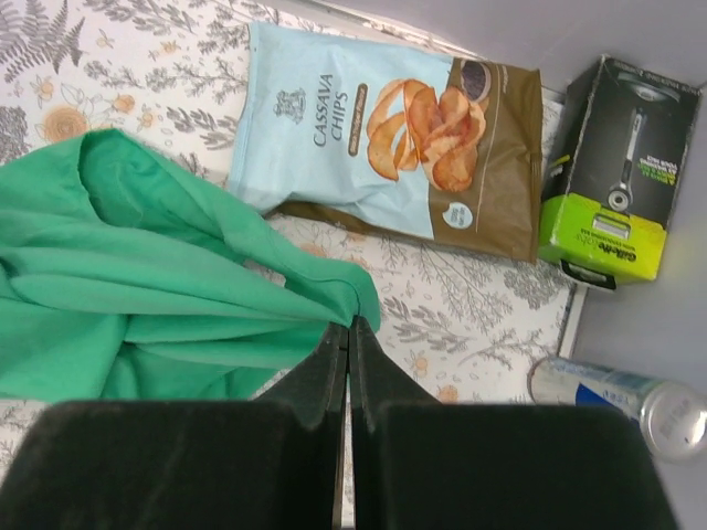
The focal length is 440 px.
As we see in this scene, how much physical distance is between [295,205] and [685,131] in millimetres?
355

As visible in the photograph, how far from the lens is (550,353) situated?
0.41m

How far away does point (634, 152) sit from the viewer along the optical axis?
37.7 centimetres

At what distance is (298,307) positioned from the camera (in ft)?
0.80

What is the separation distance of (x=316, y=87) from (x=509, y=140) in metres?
0.18

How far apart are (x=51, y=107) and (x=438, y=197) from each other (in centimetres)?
37.0

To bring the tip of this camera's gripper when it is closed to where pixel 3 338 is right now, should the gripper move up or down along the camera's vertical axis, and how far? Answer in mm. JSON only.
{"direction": "down", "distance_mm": 28}

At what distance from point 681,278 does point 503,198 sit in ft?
0.51

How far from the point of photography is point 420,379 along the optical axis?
397 millimetres

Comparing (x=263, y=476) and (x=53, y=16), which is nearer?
(x=263, y=476)

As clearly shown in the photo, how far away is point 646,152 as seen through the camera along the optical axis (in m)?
0.38

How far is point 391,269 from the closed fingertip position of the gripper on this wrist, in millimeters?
260

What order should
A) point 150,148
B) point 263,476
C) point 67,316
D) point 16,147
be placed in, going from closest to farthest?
point 263,476, point 67,316, point 150,148, point 16,147

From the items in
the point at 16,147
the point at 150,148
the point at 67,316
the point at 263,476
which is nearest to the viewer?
the point at 263,476

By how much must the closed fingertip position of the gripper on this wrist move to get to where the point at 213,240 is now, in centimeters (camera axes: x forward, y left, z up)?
(20.9, 11.5, 4.4)

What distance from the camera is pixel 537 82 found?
1.331 ft

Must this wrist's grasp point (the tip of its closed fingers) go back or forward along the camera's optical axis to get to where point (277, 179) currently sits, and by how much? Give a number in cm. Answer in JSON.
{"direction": "forward", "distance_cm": 21.2}

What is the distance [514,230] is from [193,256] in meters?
0.27

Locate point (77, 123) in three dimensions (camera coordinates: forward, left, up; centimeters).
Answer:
(40.2, 25.9, 13.8)

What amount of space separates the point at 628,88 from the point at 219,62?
37.8cm

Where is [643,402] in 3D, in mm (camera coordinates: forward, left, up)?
(277, -187, -86)

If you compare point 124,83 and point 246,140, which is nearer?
point 246,140

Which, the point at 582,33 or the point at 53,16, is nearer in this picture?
the point at 582,33

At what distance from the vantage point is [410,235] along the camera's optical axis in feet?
1.25

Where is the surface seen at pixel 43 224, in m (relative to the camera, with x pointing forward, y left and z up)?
(0.329, 0.238, 0.035)

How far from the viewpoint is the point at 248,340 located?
0.30 metres

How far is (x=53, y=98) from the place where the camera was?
403 millimetres
